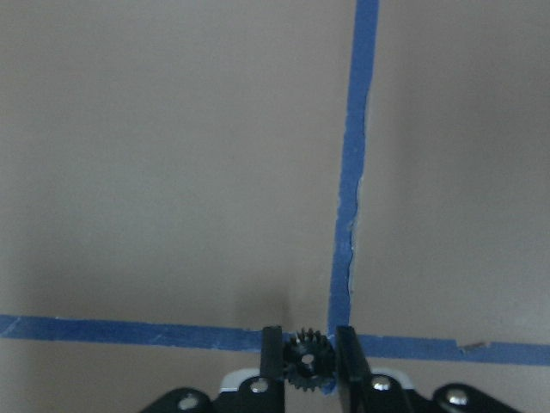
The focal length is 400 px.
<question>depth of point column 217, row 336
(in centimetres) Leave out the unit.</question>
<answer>17.3</answer>
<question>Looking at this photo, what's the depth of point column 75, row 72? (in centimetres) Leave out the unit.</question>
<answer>16.4</answer>
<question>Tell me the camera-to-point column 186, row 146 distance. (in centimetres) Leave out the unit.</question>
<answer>16.8</answer>
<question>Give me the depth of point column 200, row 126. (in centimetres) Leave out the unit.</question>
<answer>16.8</answer>
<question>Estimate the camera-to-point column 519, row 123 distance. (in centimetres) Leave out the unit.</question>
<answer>17.6</answer>
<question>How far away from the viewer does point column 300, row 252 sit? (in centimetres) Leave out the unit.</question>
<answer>17.3</answer>
